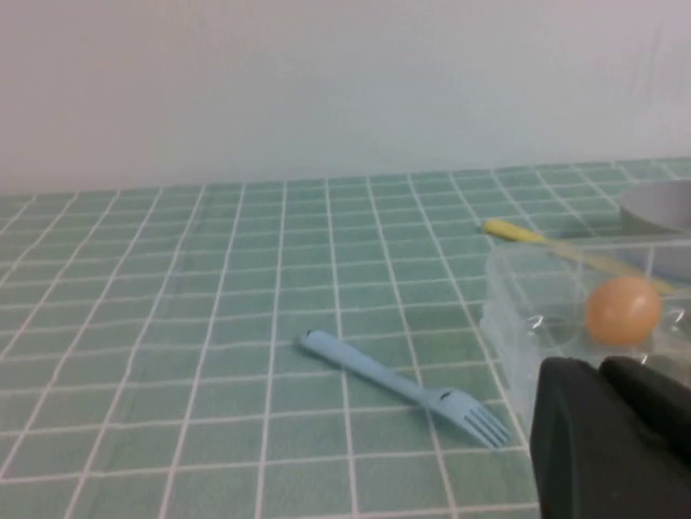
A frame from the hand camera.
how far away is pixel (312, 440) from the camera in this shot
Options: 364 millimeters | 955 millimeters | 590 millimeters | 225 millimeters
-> 364 millimeters
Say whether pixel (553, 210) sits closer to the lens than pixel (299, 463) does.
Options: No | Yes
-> No
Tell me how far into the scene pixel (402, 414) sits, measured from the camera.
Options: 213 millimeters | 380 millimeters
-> 380 millimeters
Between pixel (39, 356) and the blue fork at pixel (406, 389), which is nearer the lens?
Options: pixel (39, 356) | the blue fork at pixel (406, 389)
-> the blue fork at pixel (406, 389)
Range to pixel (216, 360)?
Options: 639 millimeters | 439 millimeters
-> 439 millimeters
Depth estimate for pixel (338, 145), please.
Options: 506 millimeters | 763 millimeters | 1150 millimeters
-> 763 millimeters
